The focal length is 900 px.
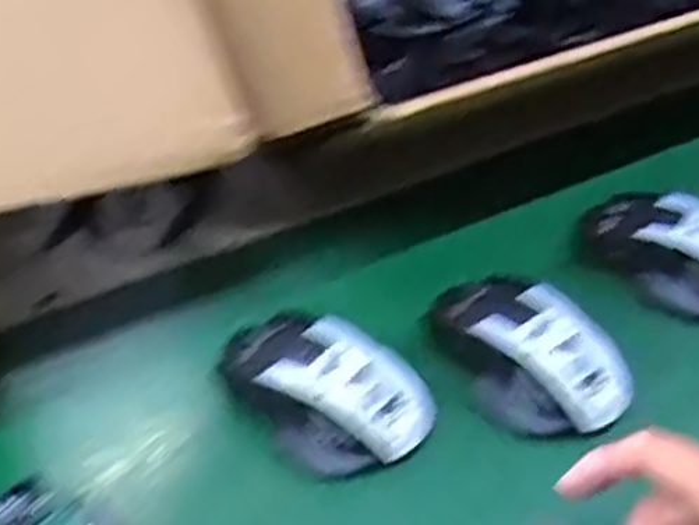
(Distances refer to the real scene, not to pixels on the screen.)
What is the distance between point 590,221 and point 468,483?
0.200 m

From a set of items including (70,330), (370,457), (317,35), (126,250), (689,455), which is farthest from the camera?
(70,330)

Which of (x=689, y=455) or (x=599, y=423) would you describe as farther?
(x=599, y=423)

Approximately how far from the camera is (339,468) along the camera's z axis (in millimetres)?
436

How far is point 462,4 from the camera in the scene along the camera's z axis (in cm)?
66.1

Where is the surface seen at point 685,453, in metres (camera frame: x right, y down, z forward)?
(0.132, 0.075, 0.349)

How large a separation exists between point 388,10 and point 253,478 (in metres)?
0.358

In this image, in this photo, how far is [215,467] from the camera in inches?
18.43

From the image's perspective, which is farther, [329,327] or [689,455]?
[329,327]

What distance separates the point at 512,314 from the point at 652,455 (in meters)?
0.136

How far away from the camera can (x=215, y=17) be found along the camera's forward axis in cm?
50.0

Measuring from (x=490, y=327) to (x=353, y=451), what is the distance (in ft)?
0.317

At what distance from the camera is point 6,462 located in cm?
48.0

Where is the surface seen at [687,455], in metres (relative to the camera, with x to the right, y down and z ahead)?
(0.132, 0.076, 0.349)

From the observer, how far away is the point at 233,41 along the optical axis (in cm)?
49.9

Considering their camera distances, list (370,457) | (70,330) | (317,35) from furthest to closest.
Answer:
(70,330) > (317,35) > (370,457)

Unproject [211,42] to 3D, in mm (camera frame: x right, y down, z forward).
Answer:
(-76, -122, 498)

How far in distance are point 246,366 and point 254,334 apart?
0.069 ft

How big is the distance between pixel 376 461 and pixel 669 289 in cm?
21.5

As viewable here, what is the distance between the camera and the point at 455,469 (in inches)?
17.43

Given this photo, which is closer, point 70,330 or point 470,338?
point 470,338

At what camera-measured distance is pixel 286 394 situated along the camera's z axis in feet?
1.440

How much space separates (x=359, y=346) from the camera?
462 millimetres
